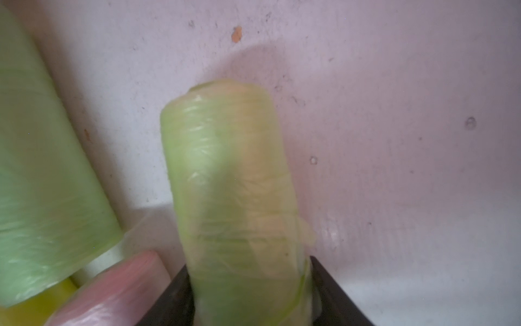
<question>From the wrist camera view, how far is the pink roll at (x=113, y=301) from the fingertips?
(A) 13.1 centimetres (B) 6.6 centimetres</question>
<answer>B</answer>
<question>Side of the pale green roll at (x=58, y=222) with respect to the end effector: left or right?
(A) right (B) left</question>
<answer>B</answer>
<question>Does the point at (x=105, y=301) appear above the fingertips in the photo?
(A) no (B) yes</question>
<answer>A</answer>
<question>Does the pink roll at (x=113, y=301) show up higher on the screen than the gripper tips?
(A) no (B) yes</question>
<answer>A</answer>
